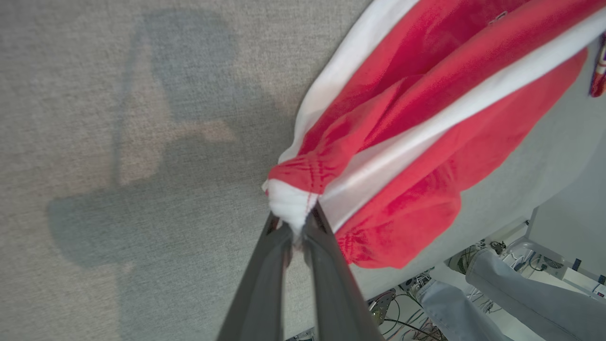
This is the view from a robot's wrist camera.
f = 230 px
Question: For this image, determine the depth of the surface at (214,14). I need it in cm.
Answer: The camera is 11.2 cm from the surface at (214,14).

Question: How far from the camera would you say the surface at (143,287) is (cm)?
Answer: About 13.9 cm.

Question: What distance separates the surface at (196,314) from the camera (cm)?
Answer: I'd say 16.6 cm.

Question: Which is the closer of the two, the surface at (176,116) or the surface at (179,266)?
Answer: The closer one is the surface at (176,116).

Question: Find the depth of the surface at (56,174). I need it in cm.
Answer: Around 10.2 cm.

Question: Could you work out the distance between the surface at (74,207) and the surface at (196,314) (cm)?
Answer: Straight line: 10.8 cm.

